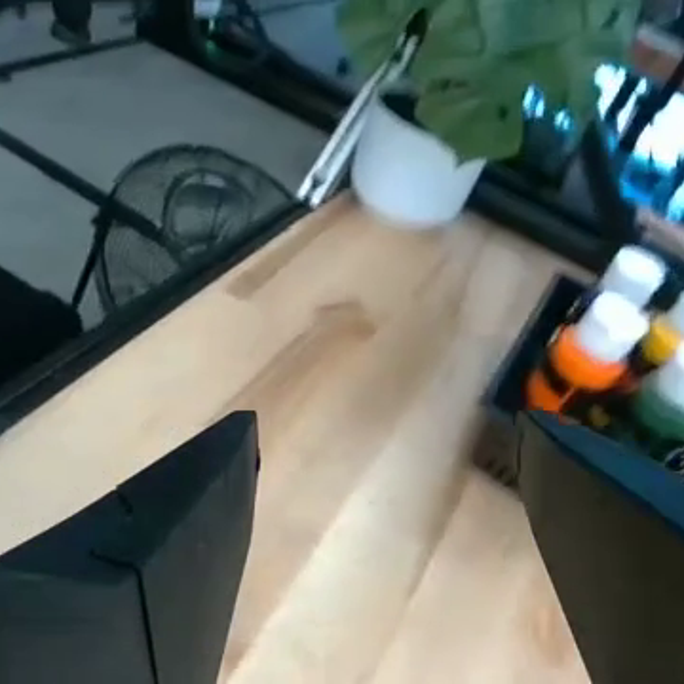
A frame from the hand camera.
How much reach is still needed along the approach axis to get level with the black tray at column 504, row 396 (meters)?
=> Roughly 0.175 metres.
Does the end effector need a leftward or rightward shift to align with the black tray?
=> I'm going with right.
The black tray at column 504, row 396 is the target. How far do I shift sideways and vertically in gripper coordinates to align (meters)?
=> Move 0.067 metres to the right and 0.076 metres down.
